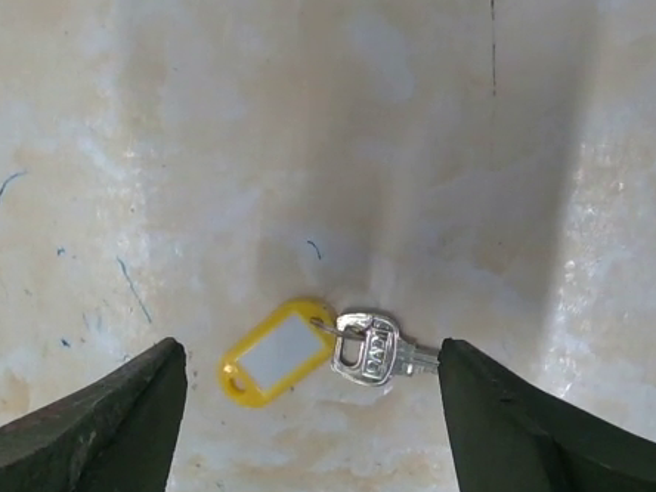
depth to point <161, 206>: 18.3 cm.
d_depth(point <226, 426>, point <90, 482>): 11.8 cm.
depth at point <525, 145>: 15.2 cm.
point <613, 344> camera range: 16.1 cm.
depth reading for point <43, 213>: 19.5 cm.
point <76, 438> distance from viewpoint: 8.2 cm.
